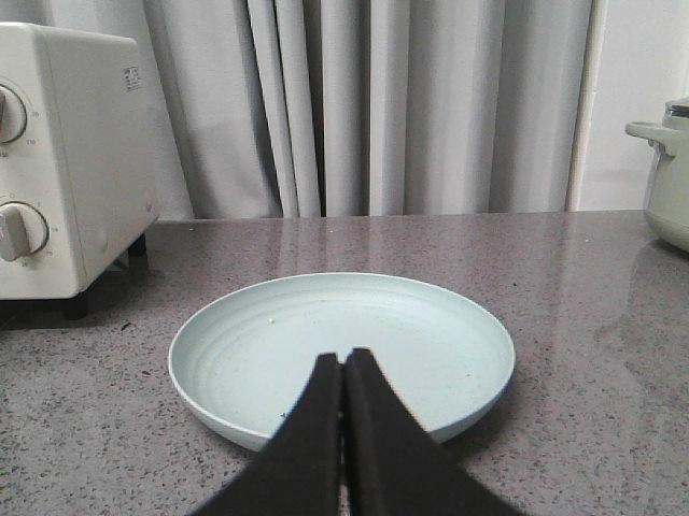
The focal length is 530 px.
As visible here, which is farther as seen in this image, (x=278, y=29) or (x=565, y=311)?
(x=278, y=29)

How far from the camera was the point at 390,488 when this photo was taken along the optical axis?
0.065m

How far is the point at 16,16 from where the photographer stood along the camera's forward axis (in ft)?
2.042

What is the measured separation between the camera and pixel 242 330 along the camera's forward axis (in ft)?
1.188

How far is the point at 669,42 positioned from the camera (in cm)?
64.7

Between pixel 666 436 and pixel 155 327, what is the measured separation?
1.067 feet

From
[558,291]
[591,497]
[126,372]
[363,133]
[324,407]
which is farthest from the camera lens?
[363,133]

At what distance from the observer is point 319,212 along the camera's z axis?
689mm

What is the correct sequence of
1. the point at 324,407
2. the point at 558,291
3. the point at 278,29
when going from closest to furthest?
the point at 324,407
the point at 558,291
the point at 278,29

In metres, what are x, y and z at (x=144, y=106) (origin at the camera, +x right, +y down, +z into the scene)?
(-0.196, -0.135, 0.510)

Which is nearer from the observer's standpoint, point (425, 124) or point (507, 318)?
point (507, 318)

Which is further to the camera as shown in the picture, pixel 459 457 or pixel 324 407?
pixel 459 457

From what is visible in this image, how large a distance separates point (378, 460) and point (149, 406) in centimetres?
25.8

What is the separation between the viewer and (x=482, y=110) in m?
0.668

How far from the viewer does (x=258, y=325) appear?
37.1 centimetres

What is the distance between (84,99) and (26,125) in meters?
0.058

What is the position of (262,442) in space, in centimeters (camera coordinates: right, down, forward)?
(-3.8, 8.6, 23.2)

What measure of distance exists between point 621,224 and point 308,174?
385mm

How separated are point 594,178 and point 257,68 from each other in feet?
1.490

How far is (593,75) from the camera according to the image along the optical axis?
25.76 inches

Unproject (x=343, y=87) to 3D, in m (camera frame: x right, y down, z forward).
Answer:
(-0.006, -0.196, 0.648)

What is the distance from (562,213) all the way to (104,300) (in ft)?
1.807

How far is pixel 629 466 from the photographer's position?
25.0 cm
